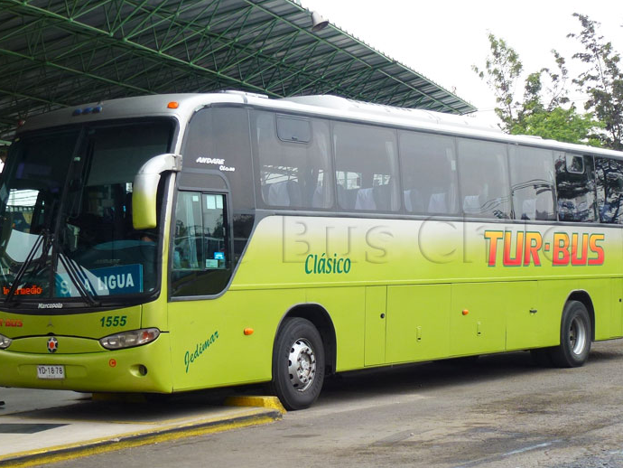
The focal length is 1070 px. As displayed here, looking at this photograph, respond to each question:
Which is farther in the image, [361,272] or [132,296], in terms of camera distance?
[361,272]

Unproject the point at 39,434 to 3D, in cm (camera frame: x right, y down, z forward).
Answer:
(-259, 191, 1017)

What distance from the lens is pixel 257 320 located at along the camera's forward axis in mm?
11689

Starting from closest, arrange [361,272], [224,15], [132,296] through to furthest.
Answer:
[132,296], [361,272], [224,15]

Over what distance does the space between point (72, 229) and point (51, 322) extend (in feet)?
3.18

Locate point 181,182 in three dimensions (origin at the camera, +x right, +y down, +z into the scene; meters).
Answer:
(-1.33, -0.53, 10.86)

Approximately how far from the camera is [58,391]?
14.5 meters

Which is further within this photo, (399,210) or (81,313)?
(399,210)

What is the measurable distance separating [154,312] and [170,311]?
0.19 meters

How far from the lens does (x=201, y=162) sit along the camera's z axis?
36.5 ft

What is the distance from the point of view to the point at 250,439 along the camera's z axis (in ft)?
32.7

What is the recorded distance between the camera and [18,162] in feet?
38.5

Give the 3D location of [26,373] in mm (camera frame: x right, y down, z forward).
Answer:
(-2955, 1447, 11067)

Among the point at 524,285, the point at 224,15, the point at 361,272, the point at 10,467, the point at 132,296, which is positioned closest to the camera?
the point at 10,467

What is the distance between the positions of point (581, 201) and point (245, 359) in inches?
318

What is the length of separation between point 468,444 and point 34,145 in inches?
225

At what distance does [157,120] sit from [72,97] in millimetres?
19864

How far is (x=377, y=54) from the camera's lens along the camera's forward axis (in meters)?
28.6

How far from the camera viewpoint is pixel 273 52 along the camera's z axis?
2783cm

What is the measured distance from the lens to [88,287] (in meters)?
10.7

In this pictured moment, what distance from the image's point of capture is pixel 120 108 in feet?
36.8

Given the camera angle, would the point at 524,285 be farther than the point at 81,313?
Yes

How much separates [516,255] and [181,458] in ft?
26.7
